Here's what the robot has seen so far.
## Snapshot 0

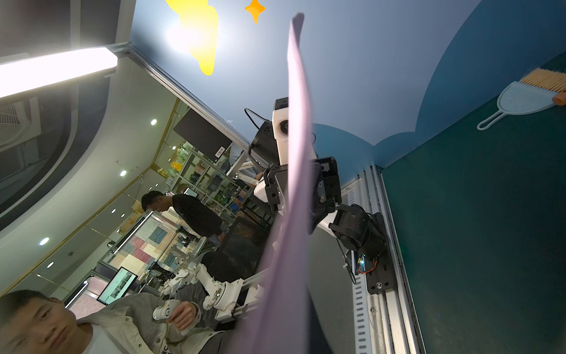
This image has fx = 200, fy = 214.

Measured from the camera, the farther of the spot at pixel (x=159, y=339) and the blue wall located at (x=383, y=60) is the spot at pixel (x=159, y=339).
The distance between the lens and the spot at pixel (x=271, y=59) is 23.7 inches.
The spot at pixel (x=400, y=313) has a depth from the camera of 16.3 inches.
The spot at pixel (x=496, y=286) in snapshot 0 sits 12.8 inches from the camera.
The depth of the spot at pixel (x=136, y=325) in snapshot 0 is 33.8 inches.
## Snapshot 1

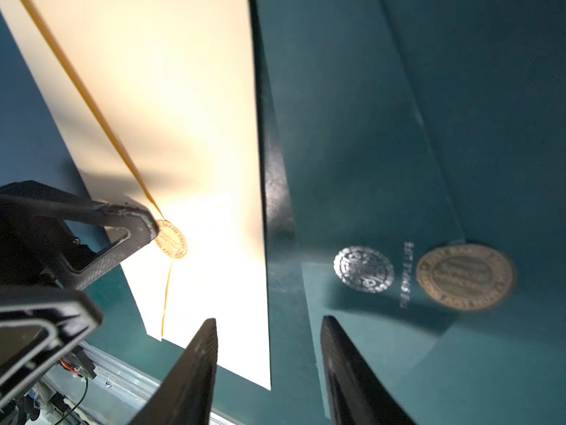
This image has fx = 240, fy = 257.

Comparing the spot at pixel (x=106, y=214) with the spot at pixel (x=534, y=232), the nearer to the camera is the spot at pixel (x=534, y=232).
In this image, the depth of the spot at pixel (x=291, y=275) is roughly 4.3 inches.
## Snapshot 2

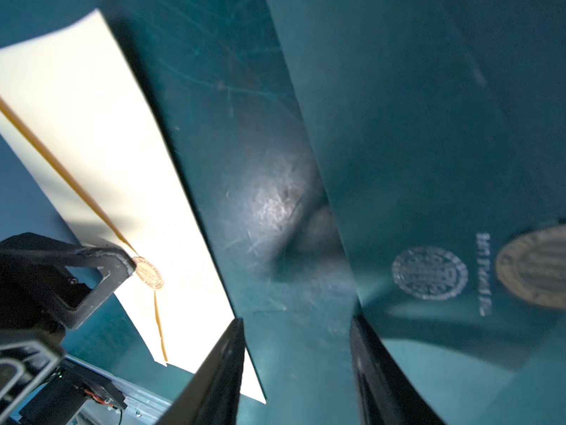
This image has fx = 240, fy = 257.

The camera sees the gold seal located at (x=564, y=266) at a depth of 2.3 inches.
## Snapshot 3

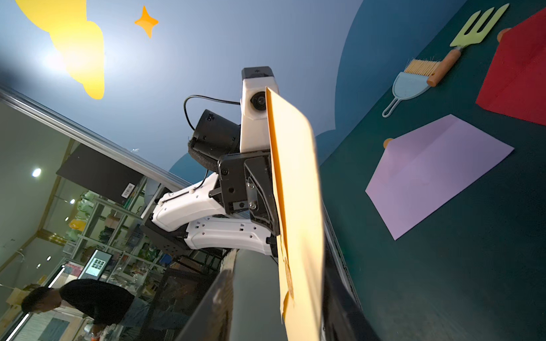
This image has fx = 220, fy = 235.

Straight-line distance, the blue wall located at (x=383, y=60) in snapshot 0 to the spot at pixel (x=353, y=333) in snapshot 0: 25.4 inches.
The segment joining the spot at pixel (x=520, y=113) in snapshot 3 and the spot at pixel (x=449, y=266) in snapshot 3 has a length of 9.6 inches.
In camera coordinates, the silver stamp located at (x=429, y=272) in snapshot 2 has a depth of 2.9 inches.
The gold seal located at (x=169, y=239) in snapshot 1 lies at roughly 5.0 inches from the camera.
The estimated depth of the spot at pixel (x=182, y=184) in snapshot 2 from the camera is 3.8 inches.
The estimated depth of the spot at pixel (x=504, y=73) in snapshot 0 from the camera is 19.2 inches.
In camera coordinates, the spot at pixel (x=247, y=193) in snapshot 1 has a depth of 3.7 inches.
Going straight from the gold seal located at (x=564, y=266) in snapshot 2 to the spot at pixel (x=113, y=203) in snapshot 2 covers 6.7 inches.
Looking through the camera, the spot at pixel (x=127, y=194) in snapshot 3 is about 33.5 inches away.
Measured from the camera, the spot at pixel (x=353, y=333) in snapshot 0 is 18.3 inches away.
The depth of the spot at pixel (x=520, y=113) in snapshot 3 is 13.4 inches.
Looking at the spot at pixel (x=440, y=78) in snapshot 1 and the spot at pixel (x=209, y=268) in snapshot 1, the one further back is the spot at pixel (x=209, y=268) in snapshot 1.
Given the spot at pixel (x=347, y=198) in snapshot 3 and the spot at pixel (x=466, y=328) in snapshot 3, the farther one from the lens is the spot at pixel (x=347, y=198) in snapshot 3.
